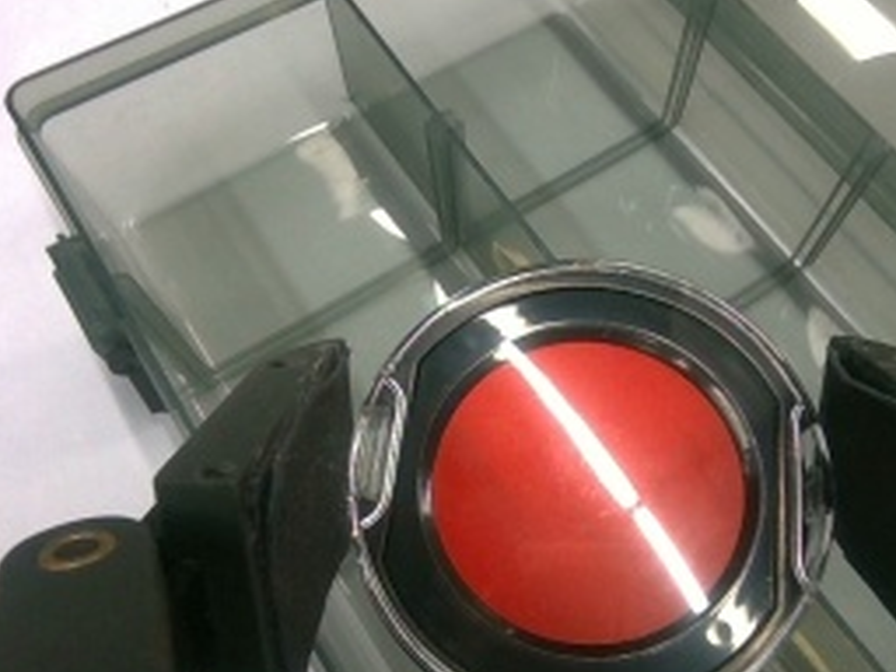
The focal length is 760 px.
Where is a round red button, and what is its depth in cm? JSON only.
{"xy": [586, 467], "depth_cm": 9.3}
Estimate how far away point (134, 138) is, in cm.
18.5
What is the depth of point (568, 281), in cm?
9.7
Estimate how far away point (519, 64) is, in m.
0.197
